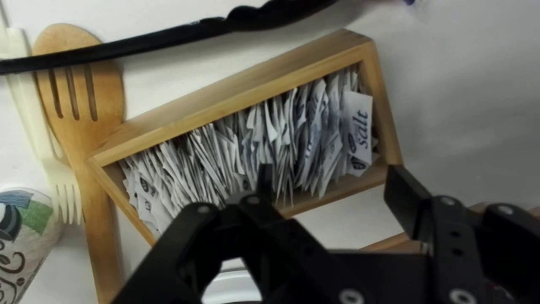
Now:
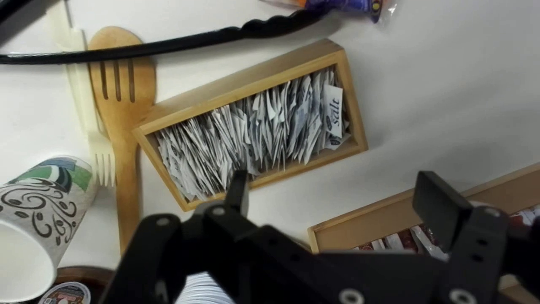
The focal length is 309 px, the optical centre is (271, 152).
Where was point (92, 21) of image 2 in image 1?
[34, 18]
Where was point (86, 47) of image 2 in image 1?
[29, 52]
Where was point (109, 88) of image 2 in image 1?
[64, 104]
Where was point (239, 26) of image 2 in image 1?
[224, 15]
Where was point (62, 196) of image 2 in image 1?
[4, 246]
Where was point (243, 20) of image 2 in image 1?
[228, 7]
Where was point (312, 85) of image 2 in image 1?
[328, 92]
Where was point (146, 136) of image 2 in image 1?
[104, 168]
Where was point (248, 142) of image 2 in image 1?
[241, 171]
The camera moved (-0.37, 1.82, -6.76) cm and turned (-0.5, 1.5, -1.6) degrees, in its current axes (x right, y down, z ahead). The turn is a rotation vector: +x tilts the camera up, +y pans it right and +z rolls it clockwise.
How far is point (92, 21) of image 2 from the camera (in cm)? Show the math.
Match in image 1: (34, 18)
Lens distortion: small
Corrected for the turn = (34, 18) rotated by (0.5, -1.5, 1.6) degrees = (24, 5)
Shift in x = 24 - 92 = -68 px
Pixels from centre = 24 - 271 = -247 px
Depth = (focal length * move right - pixels from centre * move ahead) / shift = (309 * (-0.37) - (-247) * (-6.76)) / (-68) = (-114.33 - 1669.72) / (-68) = -1784.05 / (-68) = 26.2 cm
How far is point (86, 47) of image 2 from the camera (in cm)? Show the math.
Match in image 1: (29, 52)
Lens distortion: small
Corrected for the turn = (29, 52) rotated by (0.5, -1.5, 1.6) degrees = (18, 40)
Shift in x = 18 - 86 = -68 px
Pixels from centre = 18 - 271 = -253 px
Depth = (focal length * move right - pixels from centre * move ahead) / shift = (309 * (-0.37) - (-253) * (-6.76)) / (-68) = (-114.33 - 1710.28) / (-68) = -1824.61 / (-68) = 26.8 cm
